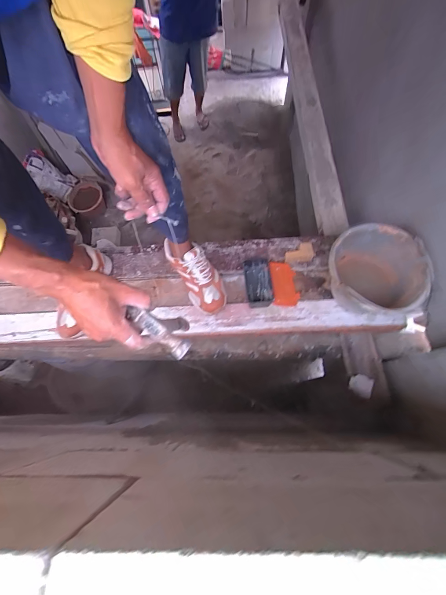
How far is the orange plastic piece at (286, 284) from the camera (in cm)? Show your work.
Opposite edges: (282, 262), (288, 306)
Physical size: about 13.8 cm
Apparent size = sqrt((288 - 282)^2 + (306 - 262)^2) = 44 px
Focal length: about 280 px
Distance from the camera = focal length * physical size / apparent size = 280 * 13.8 / 44 = 87.8 cm
